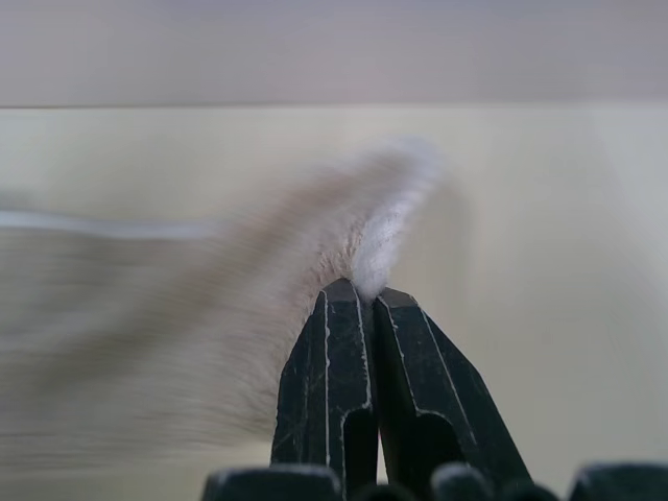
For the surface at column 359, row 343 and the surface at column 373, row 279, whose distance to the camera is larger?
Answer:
the surface at column 373, row 279
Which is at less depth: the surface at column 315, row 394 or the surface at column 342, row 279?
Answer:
the surface at column 315, row 394
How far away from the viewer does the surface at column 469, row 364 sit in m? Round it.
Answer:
0.07 m
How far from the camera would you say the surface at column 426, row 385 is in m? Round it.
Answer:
0.06 m
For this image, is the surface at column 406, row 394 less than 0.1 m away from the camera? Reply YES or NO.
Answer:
YES
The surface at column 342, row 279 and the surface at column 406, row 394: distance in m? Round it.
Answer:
0.04 m
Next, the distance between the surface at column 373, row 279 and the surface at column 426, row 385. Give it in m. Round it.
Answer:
0.03 m
